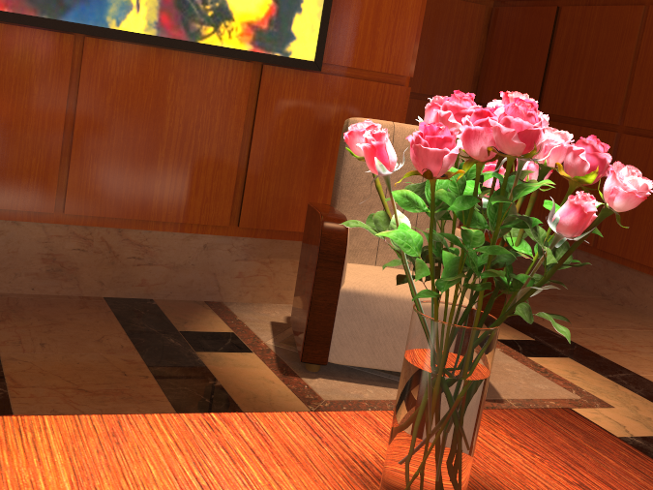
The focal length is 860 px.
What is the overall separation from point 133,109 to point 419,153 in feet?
9.18

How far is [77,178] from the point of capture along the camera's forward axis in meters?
3.57

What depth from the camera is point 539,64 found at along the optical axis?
247 inches

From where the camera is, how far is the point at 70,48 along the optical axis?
135 inches

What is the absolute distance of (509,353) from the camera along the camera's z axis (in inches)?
158

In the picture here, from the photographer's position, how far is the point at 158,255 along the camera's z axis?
3.84m

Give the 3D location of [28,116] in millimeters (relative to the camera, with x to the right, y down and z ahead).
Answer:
(-1220, -524, 3417)

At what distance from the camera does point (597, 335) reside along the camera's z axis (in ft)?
15.2

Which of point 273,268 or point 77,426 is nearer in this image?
point 77,426

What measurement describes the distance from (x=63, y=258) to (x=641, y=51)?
3783 mm

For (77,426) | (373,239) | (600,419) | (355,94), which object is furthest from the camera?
(355,94)

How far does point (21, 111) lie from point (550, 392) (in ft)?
8.00

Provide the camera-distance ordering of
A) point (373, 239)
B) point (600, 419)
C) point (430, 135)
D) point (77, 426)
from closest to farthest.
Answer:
point (430, 135) < point (77, 426) < point (600, 419) < point (373, 239)

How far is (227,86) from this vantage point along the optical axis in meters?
3.75

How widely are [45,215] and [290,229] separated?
113 centimetres

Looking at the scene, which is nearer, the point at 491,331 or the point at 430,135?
the point at 430,135

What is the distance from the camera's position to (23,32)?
333 centimetres

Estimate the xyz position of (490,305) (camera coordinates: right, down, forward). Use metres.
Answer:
(0.23, 0.08, 1.22)

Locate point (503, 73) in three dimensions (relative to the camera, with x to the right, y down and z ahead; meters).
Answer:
(1.35, -1.32, 6.63)

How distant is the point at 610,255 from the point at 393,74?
2.28 meters

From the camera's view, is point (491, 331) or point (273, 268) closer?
point (491, 331)

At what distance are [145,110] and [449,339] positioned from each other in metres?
2.74

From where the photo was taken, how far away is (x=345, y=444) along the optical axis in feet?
4.64
